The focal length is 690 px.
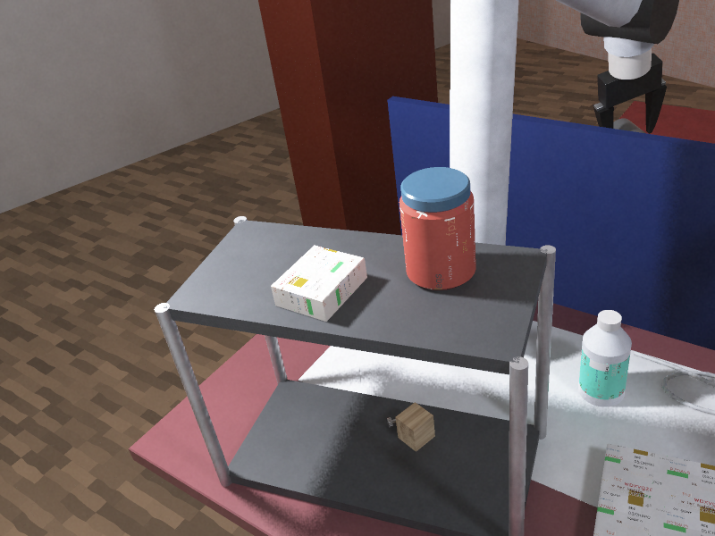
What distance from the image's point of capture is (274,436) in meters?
0.987

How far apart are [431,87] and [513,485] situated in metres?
1.774

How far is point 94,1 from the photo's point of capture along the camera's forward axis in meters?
3.032

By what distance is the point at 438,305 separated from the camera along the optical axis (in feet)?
2.356

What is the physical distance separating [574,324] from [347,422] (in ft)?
1.349

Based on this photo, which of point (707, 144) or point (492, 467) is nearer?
point (492, 467)

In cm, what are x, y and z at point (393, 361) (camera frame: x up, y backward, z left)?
(-14.9, -110.6, -5.8)

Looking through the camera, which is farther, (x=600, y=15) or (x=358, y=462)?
(x=600, y=15)

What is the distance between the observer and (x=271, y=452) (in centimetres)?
96.4

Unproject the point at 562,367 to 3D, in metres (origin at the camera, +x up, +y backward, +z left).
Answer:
(-0.151, -1.049, -0.311)

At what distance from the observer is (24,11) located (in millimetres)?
2894

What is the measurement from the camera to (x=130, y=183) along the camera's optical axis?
10.707 feet

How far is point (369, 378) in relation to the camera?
1.082 metres

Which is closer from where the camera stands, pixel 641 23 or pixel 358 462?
pixel 358 462

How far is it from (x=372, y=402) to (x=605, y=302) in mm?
568

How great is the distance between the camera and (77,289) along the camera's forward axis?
2.591 meters

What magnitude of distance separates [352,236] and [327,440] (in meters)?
0.309
